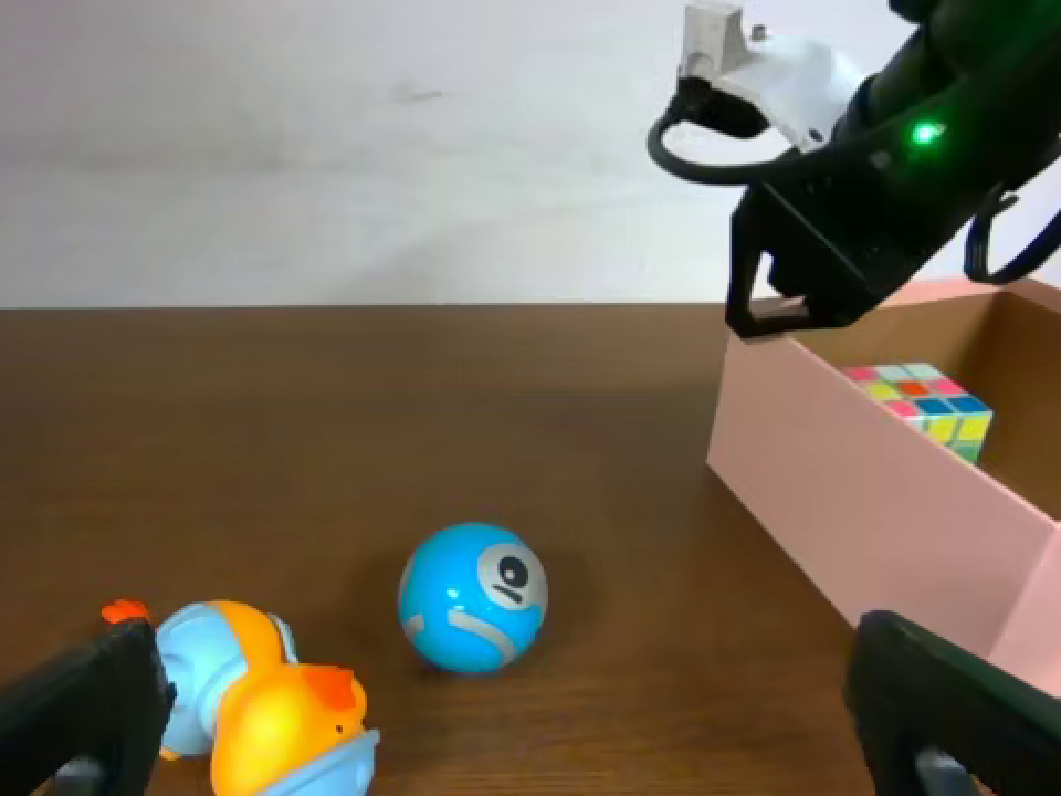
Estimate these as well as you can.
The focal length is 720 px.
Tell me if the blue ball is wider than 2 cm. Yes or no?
Yes
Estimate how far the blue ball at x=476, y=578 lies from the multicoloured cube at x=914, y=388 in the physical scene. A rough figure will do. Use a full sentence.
A string stretched from the multicoloured cube at x=914, y=388 to the blue ball at x=476, y=578 would measure 27 cm.
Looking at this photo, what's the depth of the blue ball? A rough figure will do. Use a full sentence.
The photo places the blue ball at a depth of 26 cm.
